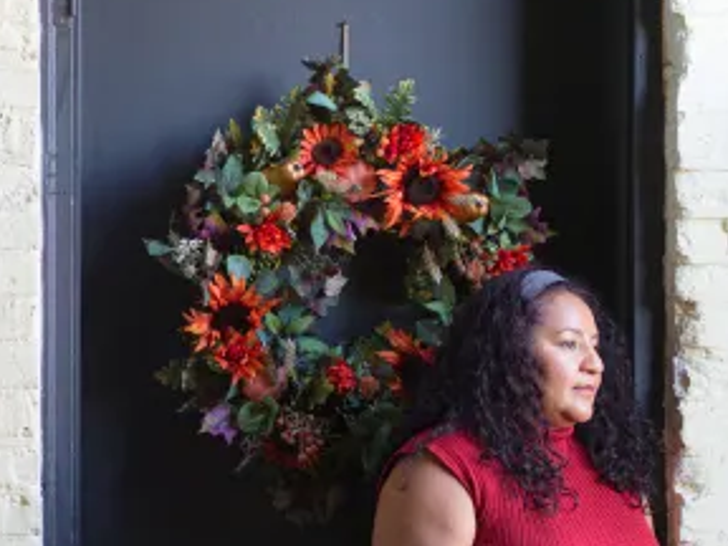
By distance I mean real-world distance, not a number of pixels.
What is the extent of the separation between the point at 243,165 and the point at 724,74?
78 cm

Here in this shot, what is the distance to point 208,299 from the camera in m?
3.02

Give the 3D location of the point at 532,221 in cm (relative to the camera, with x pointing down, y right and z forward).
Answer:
(-9, 28, 320)

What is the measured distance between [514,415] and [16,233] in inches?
33.1

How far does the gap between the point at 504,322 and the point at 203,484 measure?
764mm

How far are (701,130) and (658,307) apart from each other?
0.30 meters

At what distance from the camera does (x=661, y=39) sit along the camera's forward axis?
10.3ft

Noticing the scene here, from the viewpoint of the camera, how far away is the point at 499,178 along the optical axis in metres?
3.13

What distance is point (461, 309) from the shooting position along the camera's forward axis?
289 cm

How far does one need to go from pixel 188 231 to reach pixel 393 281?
1.27 ft

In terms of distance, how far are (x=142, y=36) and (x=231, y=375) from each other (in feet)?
2.07

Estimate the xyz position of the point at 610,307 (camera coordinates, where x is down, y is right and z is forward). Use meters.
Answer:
(0.06, 0.41, 3.27)

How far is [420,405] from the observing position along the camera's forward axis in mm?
2872

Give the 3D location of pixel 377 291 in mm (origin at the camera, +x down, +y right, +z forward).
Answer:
(32, 22, 3274)

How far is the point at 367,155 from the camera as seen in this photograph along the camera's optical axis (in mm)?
3090

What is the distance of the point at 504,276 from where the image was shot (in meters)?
2.86

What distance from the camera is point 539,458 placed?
276 cm

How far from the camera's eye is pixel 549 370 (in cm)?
279
